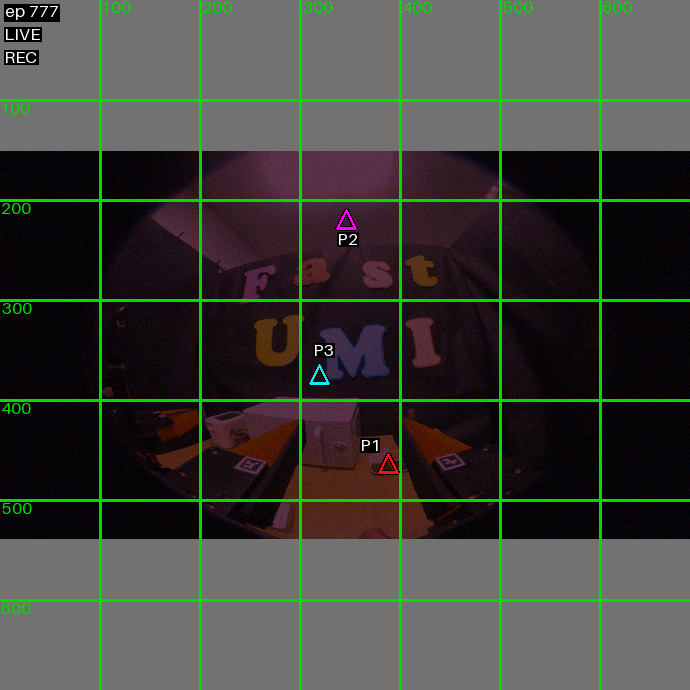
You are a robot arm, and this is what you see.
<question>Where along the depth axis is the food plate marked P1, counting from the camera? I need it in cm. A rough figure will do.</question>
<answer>roughly 47 cm</answer>
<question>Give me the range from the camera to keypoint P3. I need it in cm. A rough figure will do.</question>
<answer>roughly 85 cm</answer>
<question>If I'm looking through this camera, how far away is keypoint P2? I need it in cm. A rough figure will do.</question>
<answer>roughly 154 cm</answer>
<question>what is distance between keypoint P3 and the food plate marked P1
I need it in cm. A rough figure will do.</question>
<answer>roughly 56 cm</answer>
